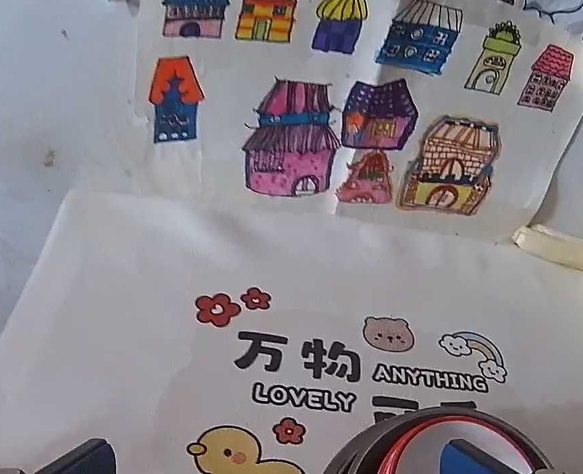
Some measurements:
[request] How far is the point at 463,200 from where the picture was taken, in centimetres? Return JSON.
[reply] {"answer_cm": 45.0}
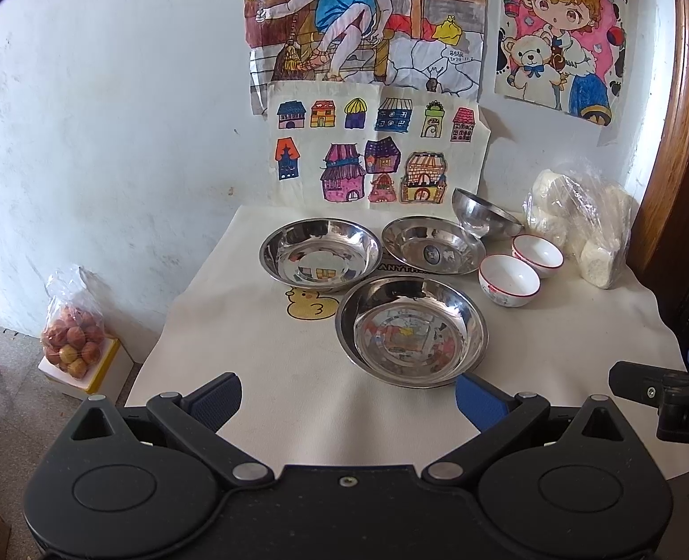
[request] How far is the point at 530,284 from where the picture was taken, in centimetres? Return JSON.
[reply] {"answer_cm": 40.3}
